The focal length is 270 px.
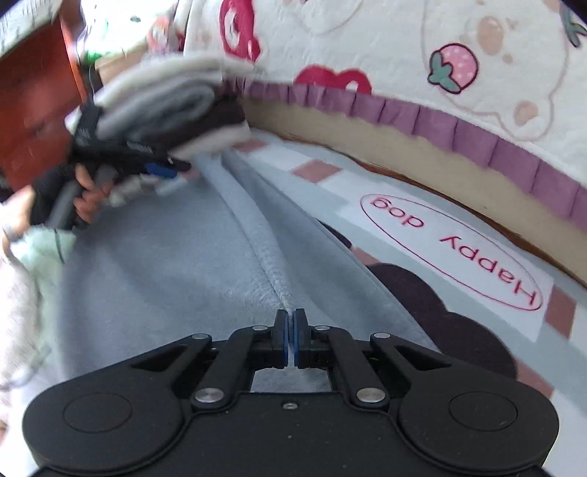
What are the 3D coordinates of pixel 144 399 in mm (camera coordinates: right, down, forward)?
(-34, 34, 50)

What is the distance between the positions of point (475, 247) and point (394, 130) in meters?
0.21

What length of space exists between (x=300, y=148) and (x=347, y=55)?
21.8cm

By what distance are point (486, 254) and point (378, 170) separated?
227mm

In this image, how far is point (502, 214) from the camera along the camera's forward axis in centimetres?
27.8

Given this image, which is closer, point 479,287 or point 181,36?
point 479,287

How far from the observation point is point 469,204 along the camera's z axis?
0.32 metres

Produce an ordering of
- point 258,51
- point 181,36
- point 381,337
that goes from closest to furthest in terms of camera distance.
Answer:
point 381,337 → point 258,51 → point 181,36

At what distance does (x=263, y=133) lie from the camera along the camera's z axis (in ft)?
1.99

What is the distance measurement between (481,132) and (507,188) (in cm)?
7.7

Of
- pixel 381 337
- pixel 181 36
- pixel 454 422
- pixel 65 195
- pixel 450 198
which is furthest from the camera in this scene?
pixel 181 36

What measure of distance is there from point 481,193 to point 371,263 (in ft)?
0.64

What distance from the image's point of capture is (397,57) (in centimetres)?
27.4

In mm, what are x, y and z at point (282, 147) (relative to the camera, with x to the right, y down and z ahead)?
(-17, -215, 530)

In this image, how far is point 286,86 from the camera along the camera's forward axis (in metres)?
0.47

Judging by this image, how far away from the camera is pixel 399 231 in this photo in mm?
311

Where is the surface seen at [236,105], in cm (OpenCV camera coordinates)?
(-11.5, -31.2, 50.9)

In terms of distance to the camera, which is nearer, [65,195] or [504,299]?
[504,299]

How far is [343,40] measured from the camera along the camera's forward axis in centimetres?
31.4

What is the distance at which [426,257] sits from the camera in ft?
0.90

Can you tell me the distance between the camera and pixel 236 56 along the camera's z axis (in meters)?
0.51

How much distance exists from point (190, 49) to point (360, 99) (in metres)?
0.59
